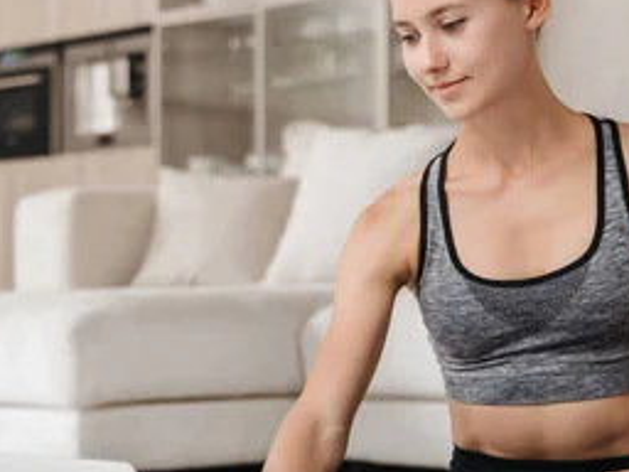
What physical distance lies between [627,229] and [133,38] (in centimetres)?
582

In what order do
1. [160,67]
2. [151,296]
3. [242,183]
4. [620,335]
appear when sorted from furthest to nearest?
[160,67] → [242,183] → [151,296] → [620,335]

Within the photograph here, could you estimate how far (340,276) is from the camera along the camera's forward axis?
213cm

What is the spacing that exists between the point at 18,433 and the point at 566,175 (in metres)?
2.62

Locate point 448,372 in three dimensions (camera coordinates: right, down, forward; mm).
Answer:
(141, 143, 2142)

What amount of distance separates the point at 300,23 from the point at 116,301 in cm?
269

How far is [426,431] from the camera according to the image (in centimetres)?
446

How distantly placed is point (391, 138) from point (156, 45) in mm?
2498

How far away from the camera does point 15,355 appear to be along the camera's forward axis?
14.6ft

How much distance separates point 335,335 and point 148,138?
5.58 meters

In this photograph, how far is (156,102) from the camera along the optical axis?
7570mm

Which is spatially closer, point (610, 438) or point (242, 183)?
point (610, 438)

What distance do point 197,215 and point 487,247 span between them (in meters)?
3.55

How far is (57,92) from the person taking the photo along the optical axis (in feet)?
26.6

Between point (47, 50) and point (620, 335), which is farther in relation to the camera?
point (47, 50)

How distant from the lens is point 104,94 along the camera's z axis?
7816 mm

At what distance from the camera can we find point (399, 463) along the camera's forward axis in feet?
15.1

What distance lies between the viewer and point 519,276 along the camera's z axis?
2043mm

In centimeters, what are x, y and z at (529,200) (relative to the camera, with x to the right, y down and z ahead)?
(22, -4, 206)

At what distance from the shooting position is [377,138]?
5.29m

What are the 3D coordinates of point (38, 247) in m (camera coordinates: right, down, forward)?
(-0.78, 0.03, 5.77)

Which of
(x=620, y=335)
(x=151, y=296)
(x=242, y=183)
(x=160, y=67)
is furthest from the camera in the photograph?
(x=160, y=67)

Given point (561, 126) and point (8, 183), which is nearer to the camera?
point (561, 126)
